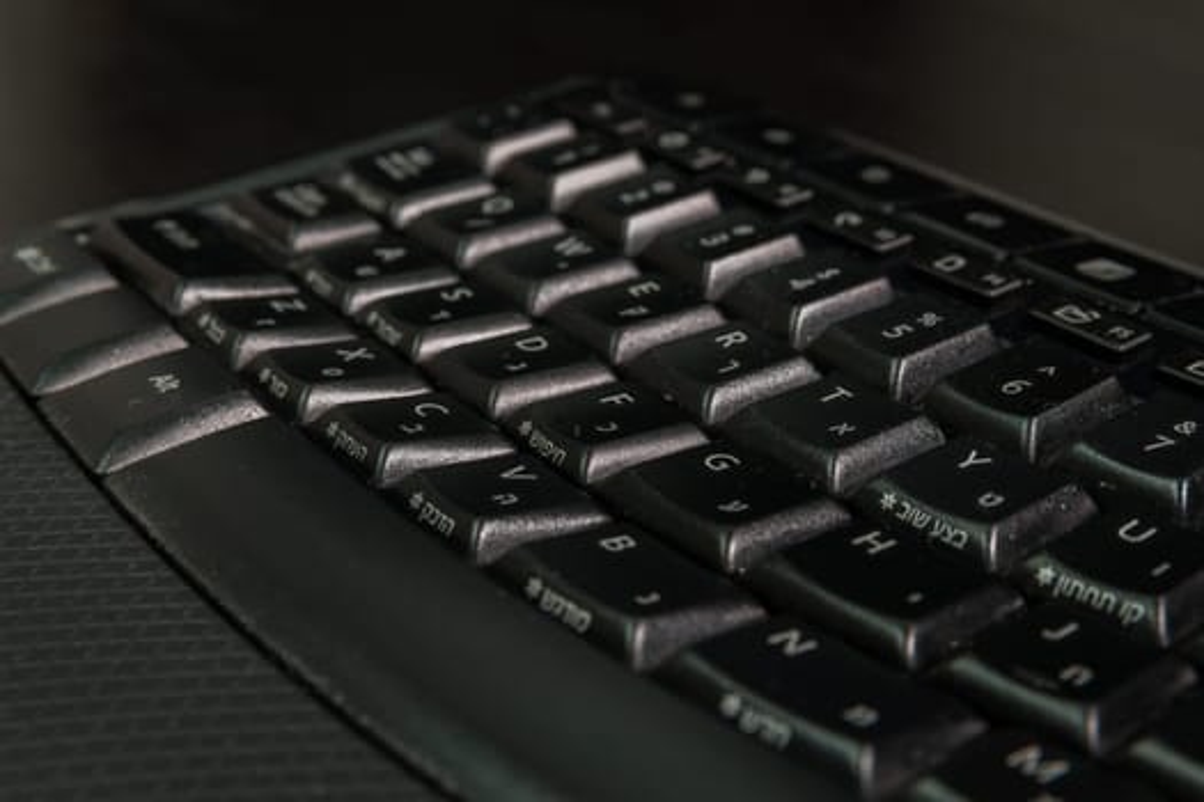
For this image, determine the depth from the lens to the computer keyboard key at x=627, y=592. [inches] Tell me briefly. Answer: 7.8 inches from the camera.
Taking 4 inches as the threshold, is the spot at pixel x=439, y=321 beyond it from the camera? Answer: Yes.
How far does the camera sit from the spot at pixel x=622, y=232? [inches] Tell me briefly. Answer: Roughly 9.8 inches.
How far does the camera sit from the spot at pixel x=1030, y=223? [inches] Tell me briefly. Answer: Roughly 9.8 inches.
